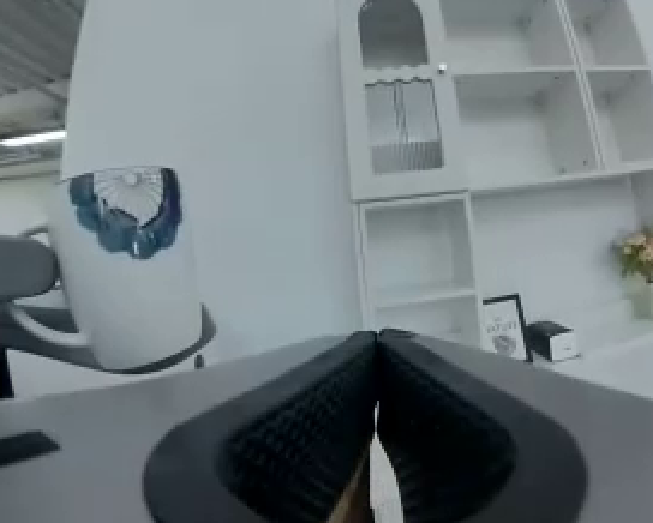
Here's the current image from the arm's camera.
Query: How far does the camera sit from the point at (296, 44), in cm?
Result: It's about 106.8 centimeters away.
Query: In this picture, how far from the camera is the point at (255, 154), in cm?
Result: Roughly 111.8 centimeters from the viewpoint.
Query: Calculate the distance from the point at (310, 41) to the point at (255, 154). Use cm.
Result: Around 43.0 centimeters.
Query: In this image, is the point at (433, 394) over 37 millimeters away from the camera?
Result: Yes.
